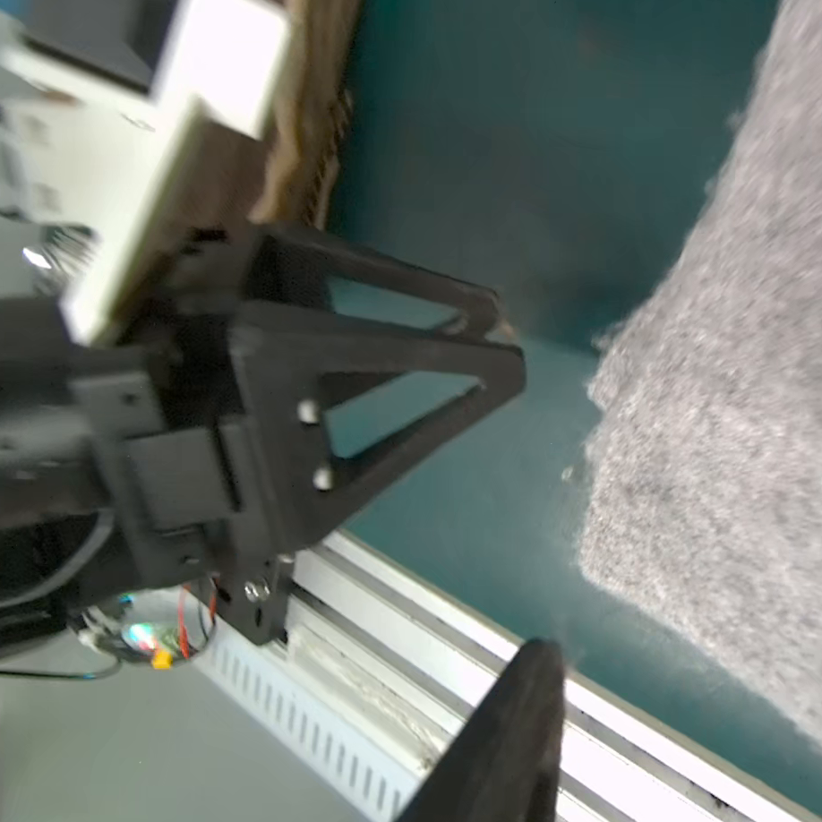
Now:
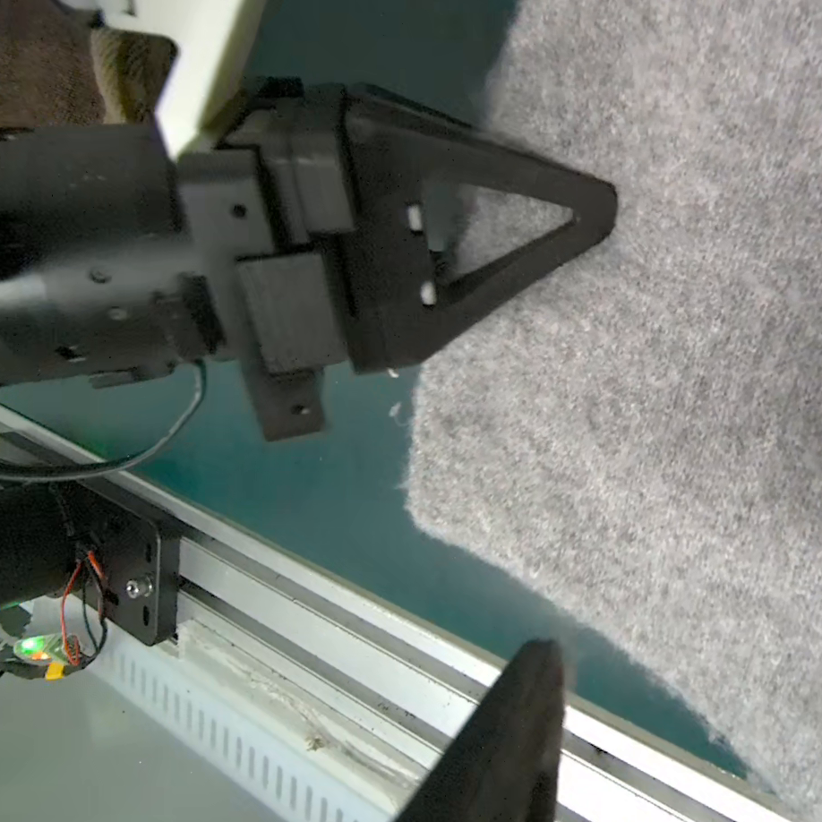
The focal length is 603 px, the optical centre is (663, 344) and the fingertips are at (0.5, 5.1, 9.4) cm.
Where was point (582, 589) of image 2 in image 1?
[758, 664]
